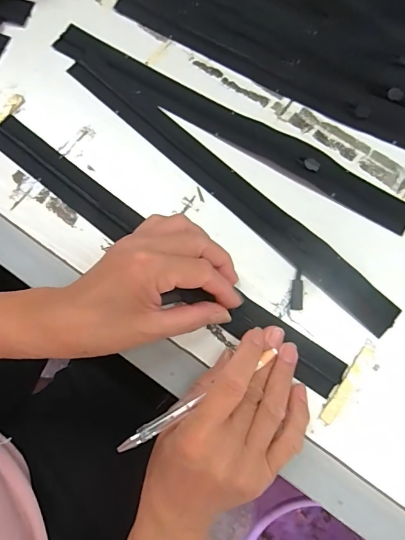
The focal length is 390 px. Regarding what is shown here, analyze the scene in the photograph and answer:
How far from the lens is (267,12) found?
0.35 m

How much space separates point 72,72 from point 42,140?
7.3 centimetres

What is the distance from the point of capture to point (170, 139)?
1.127 feet

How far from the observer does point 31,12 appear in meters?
0.36

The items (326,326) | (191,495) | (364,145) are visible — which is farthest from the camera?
(364,145)

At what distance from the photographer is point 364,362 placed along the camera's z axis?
30.3 cm

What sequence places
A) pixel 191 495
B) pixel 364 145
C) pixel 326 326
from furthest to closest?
pixel 364 145 → pixel 326 326 → pixel 191 495

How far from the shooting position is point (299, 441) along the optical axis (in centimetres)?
26.9

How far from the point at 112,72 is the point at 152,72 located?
3.6cm

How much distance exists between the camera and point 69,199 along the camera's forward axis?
0.33m

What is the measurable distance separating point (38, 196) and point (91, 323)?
13.9cm

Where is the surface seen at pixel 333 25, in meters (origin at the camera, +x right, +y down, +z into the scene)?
(0.116, -0.215, 0.335)

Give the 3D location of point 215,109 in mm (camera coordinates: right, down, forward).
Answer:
(12, -145, 349)

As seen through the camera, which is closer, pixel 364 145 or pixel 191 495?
pixel 191 495

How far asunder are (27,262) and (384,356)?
0.991ft

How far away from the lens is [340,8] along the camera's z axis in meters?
0.34

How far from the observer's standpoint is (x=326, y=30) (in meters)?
0.34

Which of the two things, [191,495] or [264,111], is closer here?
[191,495]

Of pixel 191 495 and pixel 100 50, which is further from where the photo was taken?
pixel 100 50

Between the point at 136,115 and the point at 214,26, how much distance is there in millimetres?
115

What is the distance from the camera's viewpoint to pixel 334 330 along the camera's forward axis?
30.9 centimetres

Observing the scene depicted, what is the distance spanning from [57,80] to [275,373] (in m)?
0.32

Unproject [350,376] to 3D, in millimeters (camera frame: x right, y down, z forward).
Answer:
(113, 81, 300)
